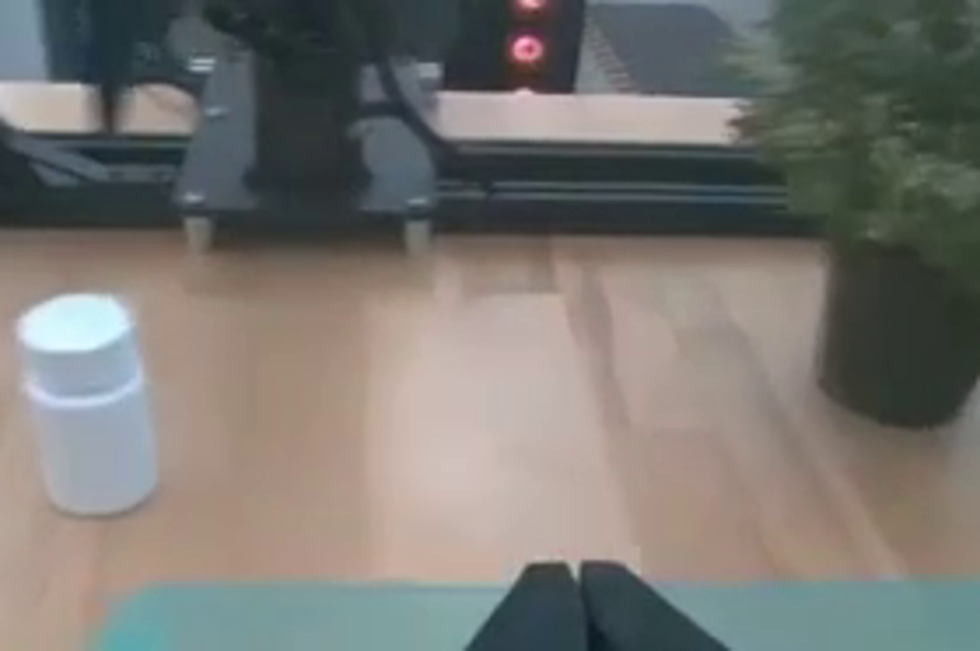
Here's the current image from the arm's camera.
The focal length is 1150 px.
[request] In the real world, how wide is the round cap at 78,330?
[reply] 35 mm
